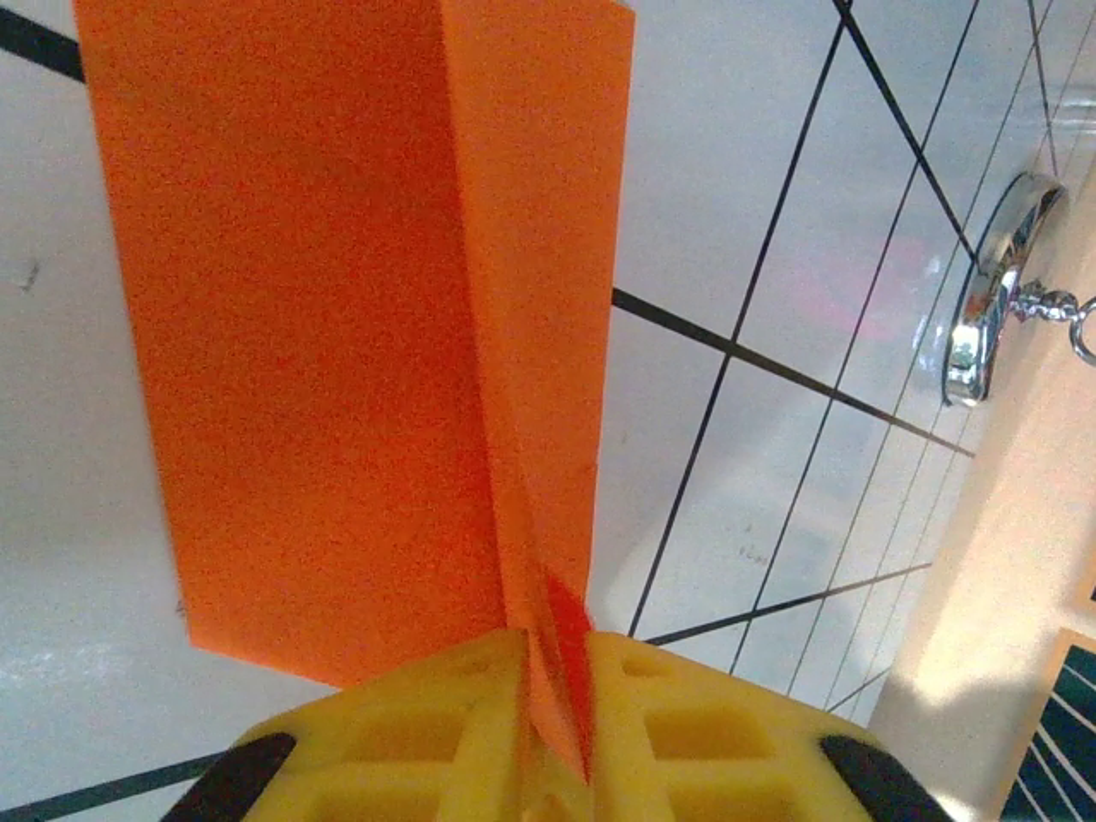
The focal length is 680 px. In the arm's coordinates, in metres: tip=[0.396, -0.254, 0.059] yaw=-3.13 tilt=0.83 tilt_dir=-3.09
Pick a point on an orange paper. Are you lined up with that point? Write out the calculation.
Orange paper: pixel (363, 192)
Spot straight below the gripper: (373, 538)
Gap right in the picture: about 0.007 m
Gap up in the picture: about 0.058 m
Picture right, in the arm's axes = (cos(yaw), sin(yaw)) = (cos(-3.13), sin(-3.13)) = (-1.000, -0.012)
Picture up, in the arm's axes = (-sin(yaw), cos(yaw)) = (0.012, -1.000)
Move = gap right * picture right + gap up * picture up = 0.007 * (-1.000, -0.012) + 0.058 * (0.012, -1.000) = (-0.006, -0.058) m
Goal = tip + move = (0.396, -0.254) + (-0.006, -0.058) = (0.390, -0.312) m
Distance to move = sqrt((-0.006)^2 + (-0.058)^2) = 0.058 m
Lined up (within 0.02 m)? 0.058 >= 0.02, so no
